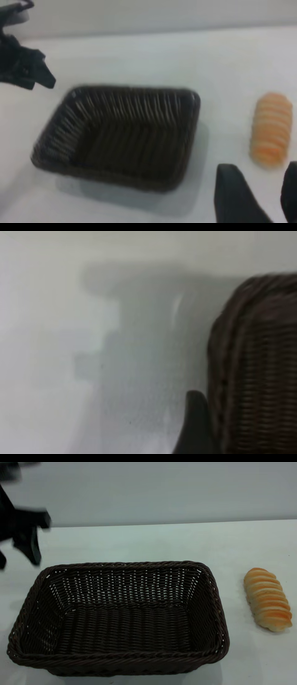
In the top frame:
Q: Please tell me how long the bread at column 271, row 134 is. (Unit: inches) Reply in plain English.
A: I'd guess 5.6 in.
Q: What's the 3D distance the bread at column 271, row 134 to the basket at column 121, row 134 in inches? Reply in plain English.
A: My estimate is 11.7 in.
